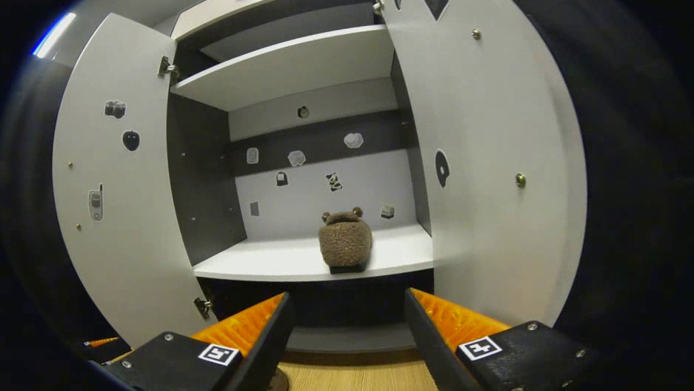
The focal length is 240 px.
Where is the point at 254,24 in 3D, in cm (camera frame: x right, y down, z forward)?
(-22.1, -45.5, 38.5)

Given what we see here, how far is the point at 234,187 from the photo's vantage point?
650 mm

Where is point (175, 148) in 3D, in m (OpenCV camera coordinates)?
(-0.369, -0.110, 0.402)

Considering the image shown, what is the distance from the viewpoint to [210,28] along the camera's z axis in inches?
13.21

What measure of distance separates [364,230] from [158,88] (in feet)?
1.675

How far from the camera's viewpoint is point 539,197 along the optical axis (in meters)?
0.095

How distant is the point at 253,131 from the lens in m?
0.631

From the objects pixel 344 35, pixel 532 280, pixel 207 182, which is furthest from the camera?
pixel 207 182

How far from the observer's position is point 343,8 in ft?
1.295

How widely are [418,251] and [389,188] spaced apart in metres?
0.266

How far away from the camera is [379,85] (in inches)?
22.82

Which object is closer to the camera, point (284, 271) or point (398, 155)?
point (284, 271)

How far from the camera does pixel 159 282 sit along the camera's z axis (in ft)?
0.972

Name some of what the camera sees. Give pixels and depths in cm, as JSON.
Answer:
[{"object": "shelf", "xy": [284, 259], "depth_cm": 46.3}]

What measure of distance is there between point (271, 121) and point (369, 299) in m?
0.605

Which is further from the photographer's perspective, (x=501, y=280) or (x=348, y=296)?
(x=348, y=296)

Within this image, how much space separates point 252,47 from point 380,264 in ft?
2.249

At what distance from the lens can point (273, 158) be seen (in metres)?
0.636
